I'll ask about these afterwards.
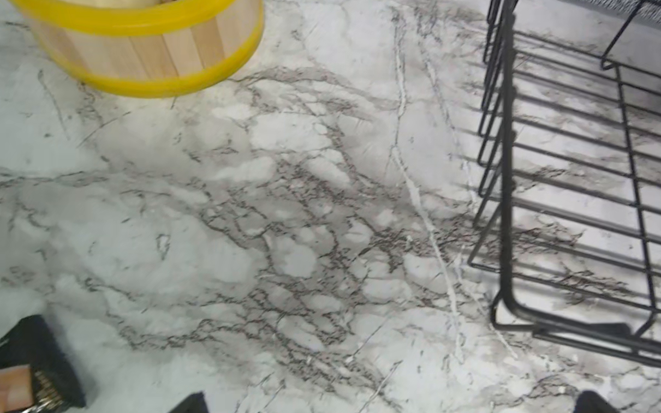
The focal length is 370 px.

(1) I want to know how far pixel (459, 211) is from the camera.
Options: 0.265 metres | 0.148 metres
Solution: 0.265 metres
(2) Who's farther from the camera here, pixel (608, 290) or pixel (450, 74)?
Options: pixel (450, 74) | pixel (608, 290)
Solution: pixel (450, 74)
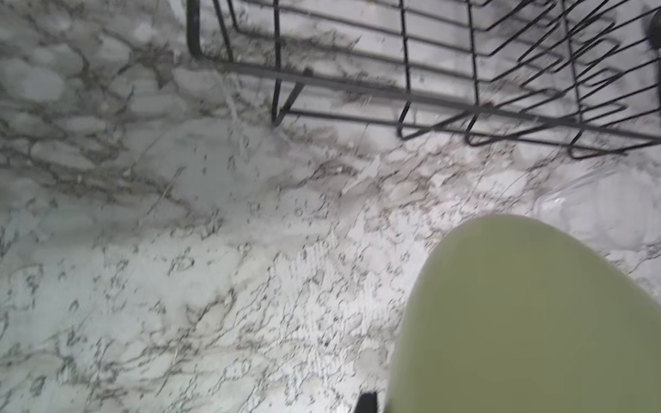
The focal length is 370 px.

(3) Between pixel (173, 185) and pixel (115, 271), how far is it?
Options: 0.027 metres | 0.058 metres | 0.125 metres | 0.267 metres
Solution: 0.058 metres
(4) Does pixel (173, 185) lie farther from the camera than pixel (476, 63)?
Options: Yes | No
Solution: No
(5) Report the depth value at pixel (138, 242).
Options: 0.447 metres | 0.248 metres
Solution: 0.248 metres
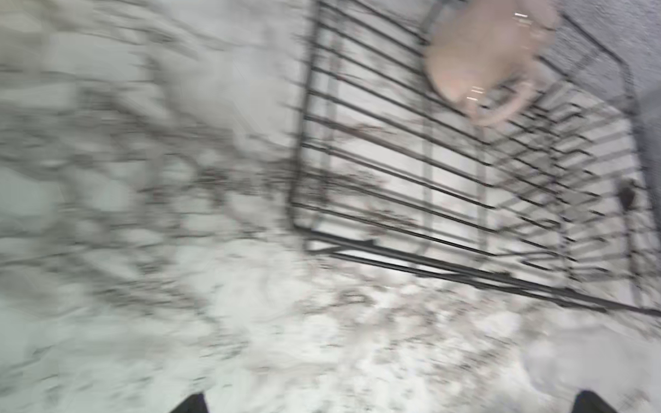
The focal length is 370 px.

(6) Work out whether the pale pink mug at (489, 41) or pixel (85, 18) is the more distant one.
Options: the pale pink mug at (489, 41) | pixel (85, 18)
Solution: the pale pink mug at (489, 41)
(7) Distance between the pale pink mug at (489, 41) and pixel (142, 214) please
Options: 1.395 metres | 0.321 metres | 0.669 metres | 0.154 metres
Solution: 0.321 metres
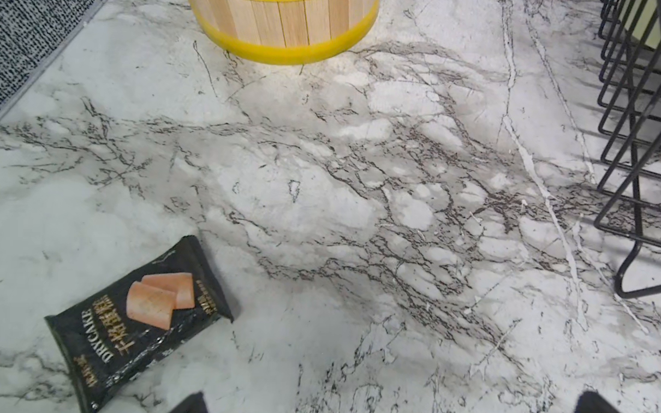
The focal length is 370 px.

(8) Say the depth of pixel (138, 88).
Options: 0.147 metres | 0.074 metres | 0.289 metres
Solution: 0.289 metres
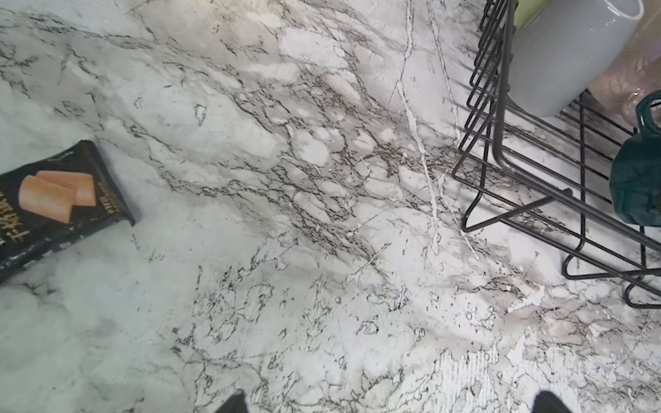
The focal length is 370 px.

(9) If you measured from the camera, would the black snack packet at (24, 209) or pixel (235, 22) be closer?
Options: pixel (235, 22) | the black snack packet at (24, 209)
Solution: the black snack packet at (24, 209)
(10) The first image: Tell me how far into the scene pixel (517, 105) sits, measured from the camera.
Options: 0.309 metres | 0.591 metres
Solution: 0.309 metres
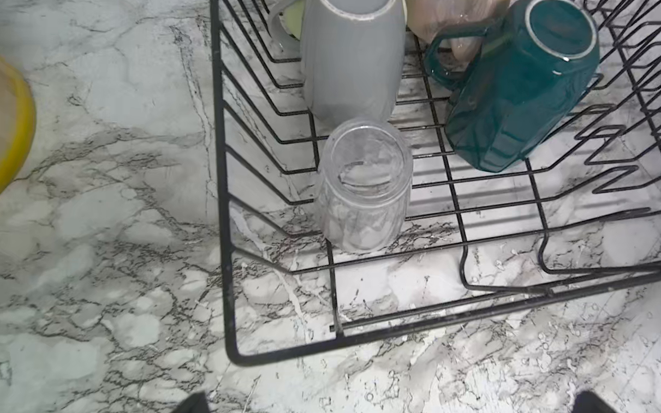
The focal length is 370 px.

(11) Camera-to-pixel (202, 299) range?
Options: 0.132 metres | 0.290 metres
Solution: 0.290 metres
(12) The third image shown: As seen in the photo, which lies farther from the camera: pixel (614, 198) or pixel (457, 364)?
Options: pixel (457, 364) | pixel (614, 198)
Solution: pixel (614, 198)
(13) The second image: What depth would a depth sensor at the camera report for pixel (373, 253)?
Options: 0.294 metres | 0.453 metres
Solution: 0.294 metres
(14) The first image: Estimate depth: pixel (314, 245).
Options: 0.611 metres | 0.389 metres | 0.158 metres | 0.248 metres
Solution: 0.248 metres
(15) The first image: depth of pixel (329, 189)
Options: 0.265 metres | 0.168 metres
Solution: 0.265 metres
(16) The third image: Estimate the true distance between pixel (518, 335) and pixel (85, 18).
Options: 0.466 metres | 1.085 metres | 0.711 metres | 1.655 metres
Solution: 0.466 metres
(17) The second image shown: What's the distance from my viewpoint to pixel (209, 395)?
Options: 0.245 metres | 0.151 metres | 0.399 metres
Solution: 0.245 metres
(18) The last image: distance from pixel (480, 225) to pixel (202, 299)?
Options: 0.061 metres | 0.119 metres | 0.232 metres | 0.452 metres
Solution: 0.232 metres
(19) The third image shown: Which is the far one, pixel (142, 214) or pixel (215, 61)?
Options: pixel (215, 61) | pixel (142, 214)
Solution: pixel (215, 61)
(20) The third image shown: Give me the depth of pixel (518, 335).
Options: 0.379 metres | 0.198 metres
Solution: 0.379 metres
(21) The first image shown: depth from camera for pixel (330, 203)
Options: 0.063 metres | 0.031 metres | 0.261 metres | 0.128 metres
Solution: 0.261 metres
